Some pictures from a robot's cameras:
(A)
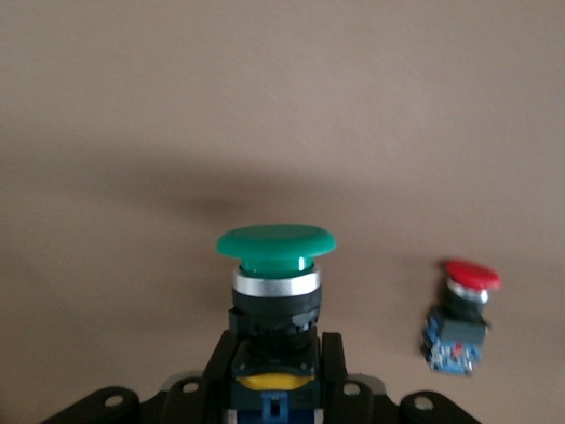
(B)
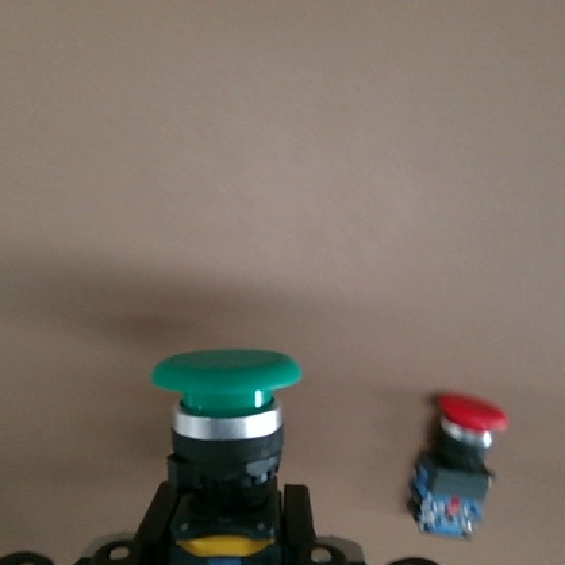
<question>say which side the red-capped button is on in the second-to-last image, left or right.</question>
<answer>Right.</answer>
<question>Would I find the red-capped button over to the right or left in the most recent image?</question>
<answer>Right.</answer>
